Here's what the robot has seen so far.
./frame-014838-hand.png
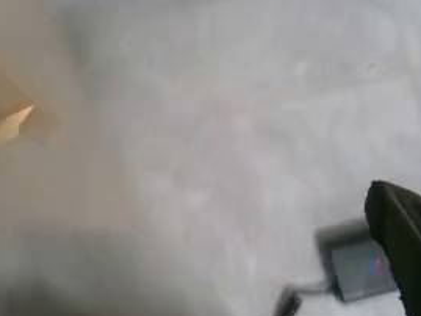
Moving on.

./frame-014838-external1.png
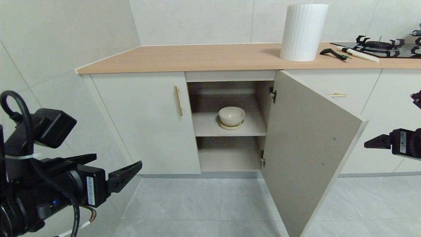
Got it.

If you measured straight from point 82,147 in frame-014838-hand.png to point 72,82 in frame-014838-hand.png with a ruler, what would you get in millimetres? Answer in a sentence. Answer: Between point 82,147 in frame-014838-hand.png and point 72,82 in frame-014838-hand.png, the distance is 101 mm.
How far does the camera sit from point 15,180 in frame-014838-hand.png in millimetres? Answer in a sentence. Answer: Point 15,180 in frame-014838-hand.png has a depth from the camera of 758 mm.
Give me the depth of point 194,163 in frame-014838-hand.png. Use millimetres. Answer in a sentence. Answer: The depth at point 194,163 in frame-014838-hand.png is 766 mm.
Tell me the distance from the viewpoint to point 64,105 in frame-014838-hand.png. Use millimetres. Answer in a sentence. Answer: The distance between the lens and point 64,105 in frame-014838-hand.png is 769 mm.
